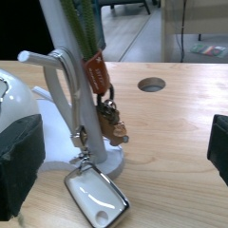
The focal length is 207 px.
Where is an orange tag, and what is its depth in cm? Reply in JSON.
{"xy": [96, 73], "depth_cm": 16.9}
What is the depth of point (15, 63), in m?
0.56
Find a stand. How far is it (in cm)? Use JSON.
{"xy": [51, 18], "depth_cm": 14.3}
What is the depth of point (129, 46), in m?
2.15
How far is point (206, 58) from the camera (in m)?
1.70
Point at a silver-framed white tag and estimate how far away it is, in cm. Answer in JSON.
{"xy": [96, 193], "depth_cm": 20.1}
